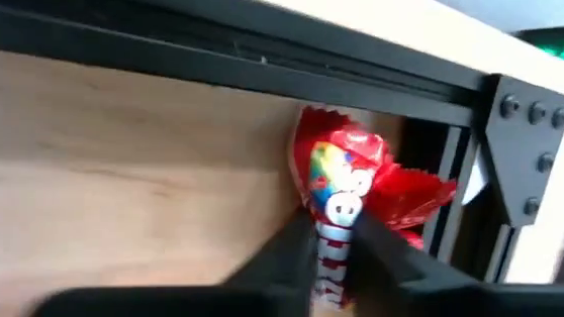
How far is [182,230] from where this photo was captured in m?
0.096

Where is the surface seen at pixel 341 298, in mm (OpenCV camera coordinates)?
(17, 40, 92)

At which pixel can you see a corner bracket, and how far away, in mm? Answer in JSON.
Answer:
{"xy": [522, 152], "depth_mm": 130}

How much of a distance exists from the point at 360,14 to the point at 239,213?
0.227 feet

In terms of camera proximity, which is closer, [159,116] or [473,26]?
[159,116]

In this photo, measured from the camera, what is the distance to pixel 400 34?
4.05 inches

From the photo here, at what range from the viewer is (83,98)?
0.078 m

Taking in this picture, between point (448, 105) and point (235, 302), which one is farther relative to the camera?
point (448, 105)

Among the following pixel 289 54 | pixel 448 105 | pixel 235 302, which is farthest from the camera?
pixel 448 105

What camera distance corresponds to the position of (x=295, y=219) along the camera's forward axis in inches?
3.58

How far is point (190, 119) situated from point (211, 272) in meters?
0.048

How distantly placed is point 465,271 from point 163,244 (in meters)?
0.134

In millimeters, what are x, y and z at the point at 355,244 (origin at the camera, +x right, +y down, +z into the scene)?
(19, 23, 85)

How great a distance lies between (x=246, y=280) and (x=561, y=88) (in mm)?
191

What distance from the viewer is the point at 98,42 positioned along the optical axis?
0.064 metres

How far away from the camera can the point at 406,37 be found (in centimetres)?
10.5

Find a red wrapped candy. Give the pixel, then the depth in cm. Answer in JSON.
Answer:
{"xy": [350, 182], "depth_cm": 9.0}

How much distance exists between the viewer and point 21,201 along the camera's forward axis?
78 mm

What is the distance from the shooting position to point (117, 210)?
8.7 cm
